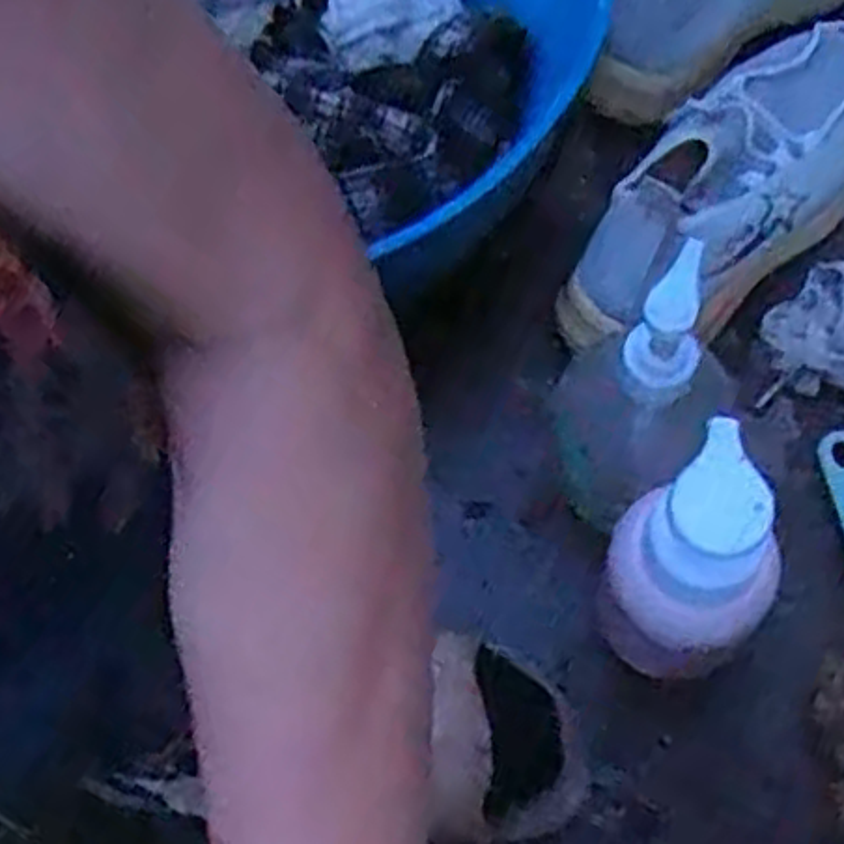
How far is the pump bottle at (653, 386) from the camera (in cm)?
49.2
